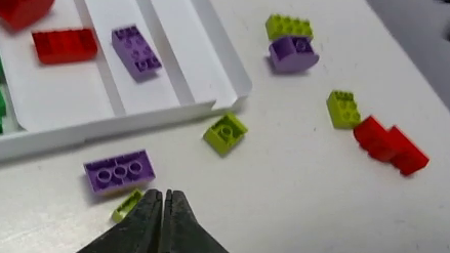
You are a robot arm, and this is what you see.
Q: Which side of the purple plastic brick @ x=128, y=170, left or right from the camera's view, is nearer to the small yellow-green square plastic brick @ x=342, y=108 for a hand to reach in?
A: right
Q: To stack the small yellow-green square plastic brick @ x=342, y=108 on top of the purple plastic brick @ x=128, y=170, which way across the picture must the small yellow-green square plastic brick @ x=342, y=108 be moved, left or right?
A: left
